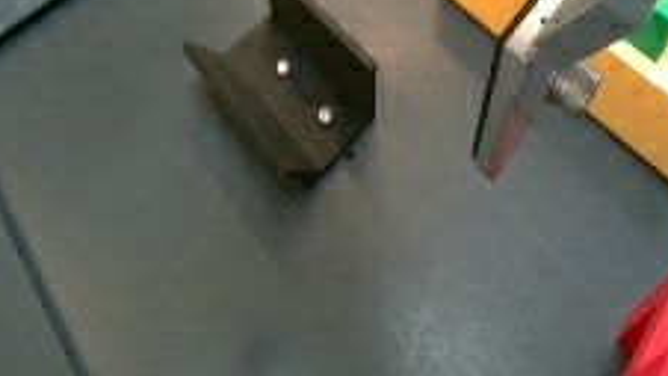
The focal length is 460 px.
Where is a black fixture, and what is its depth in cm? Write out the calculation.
Location: (285, 84)
Edges: (246, 35), (351, 144)
Size in pixels = √((351 − 246)² + (144 − 35)²) = 151 px
Actual size ≈ 11.9 cm
Distance = focal length × actual size / size in pixels = 460 × 11.9 / 151 = 36.3 cm
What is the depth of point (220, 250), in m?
0.32
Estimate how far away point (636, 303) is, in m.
0.30
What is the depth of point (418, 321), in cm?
29.5
